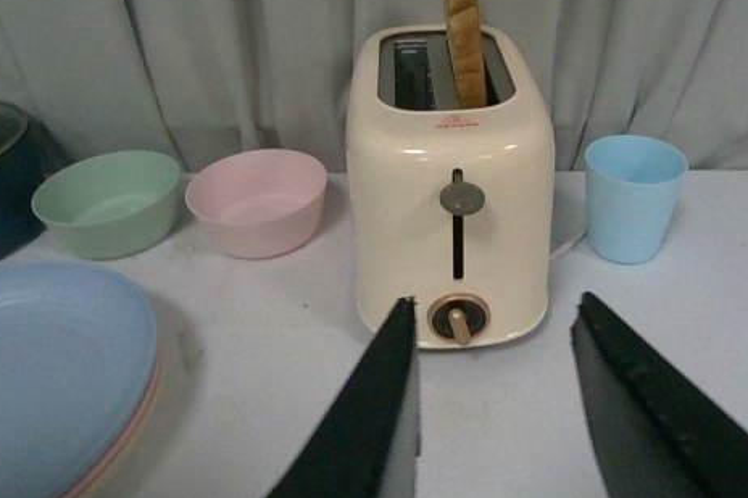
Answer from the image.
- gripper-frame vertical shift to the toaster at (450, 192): Down by 11.5cm.
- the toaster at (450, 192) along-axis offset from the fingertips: 21.3cm.
